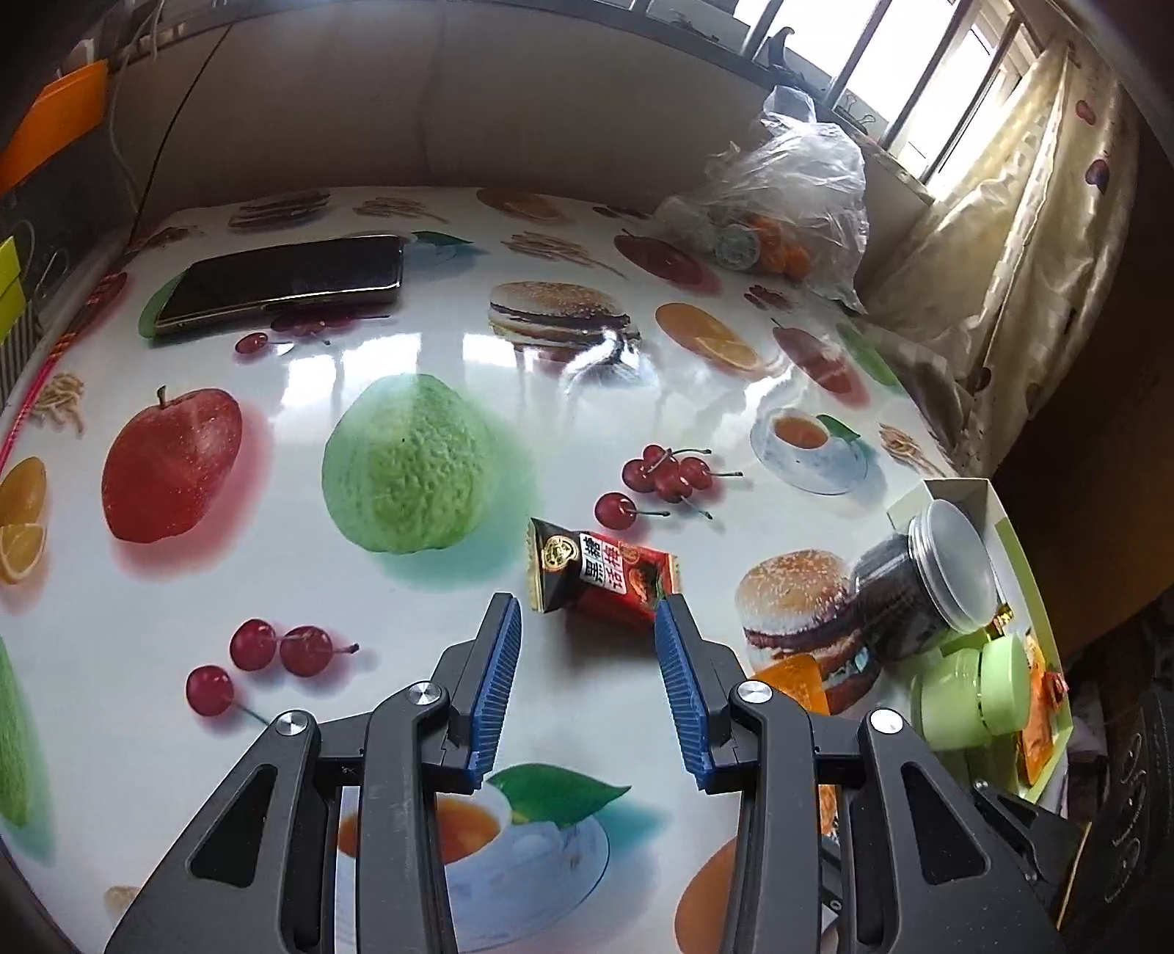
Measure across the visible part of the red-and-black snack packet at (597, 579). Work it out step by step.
True size ≈ 2.9 cm
Edges: (589, 614), (608, 537)
Size in the image = √((608 - 589)² + (614 - 537)²) = 79 px
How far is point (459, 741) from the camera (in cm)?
6.9
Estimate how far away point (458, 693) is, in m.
0.08
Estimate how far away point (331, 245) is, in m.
0.22
